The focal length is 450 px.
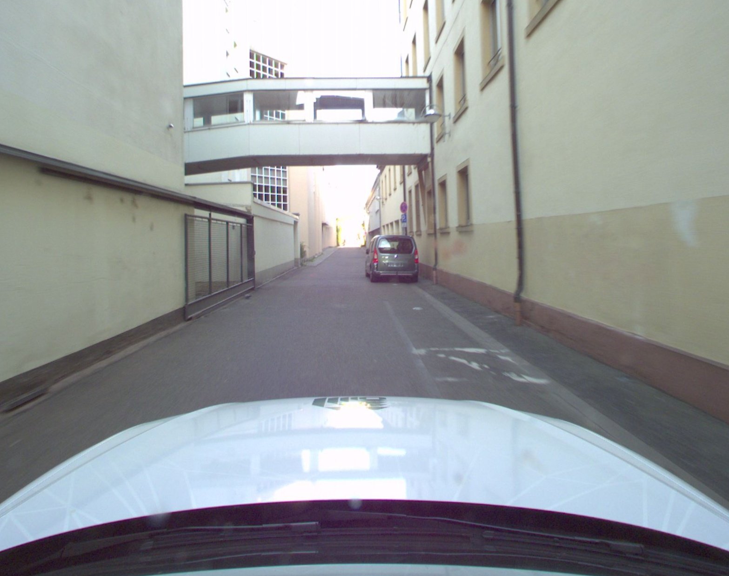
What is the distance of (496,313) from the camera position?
934 centimetres

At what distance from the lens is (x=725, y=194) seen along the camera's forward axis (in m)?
3.56

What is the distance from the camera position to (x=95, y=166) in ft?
17.3

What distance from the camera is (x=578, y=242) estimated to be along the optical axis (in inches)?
231

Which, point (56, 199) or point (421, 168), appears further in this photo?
point (421, 168)

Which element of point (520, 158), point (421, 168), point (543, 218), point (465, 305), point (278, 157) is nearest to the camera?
point (543, 218)

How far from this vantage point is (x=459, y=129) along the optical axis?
11435mm

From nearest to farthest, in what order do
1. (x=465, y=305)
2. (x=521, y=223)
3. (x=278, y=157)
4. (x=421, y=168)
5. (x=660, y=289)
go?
(x=660, y=289), (x=521, y=223), (x=465, y=305), (x=278, y=157), (x=421, y=168)

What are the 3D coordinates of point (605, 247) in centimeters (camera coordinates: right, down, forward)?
(274, -47, 525)

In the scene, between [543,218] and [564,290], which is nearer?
[564,290]

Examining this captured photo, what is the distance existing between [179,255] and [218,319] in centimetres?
162

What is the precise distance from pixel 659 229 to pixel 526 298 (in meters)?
3.49

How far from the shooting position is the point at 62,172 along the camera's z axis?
4659 mm

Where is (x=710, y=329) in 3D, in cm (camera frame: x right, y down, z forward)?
(278, 31, 385)

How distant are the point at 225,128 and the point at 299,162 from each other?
290 cm

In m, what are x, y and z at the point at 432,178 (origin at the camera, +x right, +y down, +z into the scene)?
(2.35, -3.73, 15.41)

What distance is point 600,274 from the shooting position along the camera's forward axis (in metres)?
5.44

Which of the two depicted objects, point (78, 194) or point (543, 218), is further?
point (543, 218)

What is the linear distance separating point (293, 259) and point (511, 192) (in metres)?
17.6

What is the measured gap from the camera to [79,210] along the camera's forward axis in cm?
499

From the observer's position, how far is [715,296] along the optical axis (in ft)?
12.3

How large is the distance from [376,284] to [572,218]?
1133 centimetres

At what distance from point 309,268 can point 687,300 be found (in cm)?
2321
